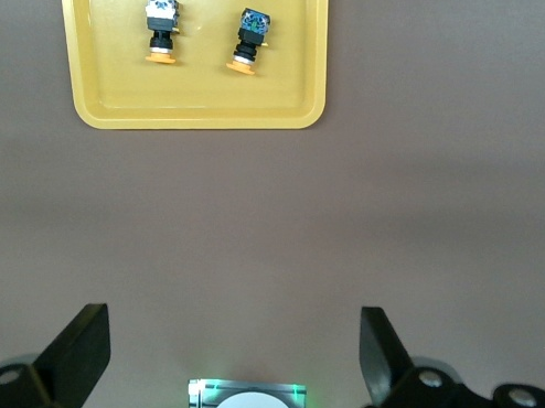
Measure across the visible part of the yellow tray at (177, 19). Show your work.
True size ≈ 33.4 cm
Edge pixels: (65, 20), (326, 18)
Apparent size = sqrt((326 - 65)^2 + (20 - 18)^2) = 261 px
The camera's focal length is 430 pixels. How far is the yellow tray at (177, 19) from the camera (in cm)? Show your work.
Depth = focal length * true size / apparent size = 430 * 33.4 / 261 = 55.0 cm
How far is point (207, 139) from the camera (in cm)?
60.3
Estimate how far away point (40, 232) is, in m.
0.644
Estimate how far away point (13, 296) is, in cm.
67.2
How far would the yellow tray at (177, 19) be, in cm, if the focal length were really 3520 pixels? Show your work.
Depth = focal length * true size / apparent size = 3520 * 33.4 / 261 = 450.5 cm
